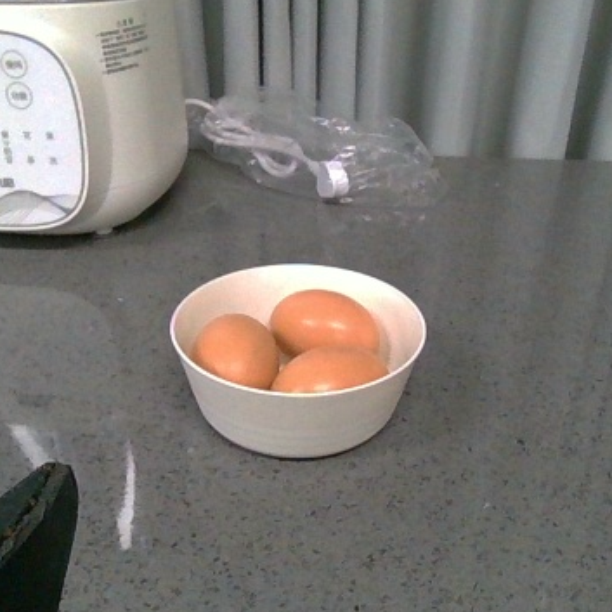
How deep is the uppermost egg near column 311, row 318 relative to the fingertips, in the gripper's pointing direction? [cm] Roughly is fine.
Roughly 23 centimeters.
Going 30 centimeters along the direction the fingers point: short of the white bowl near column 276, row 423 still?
no
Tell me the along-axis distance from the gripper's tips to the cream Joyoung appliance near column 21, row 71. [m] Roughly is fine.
Close to 0.38 meters.
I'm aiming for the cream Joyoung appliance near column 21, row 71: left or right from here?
Left, judging by the image.
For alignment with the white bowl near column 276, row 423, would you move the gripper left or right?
Left for the white bowl near column 276, row 423.
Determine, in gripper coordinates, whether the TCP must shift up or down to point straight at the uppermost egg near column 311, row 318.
The gripper should go down.
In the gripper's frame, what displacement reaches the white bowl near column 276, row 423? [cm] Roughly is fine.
You'd move 1 centimeter to the left, 11 centimeters down and 16 centimeters forward.
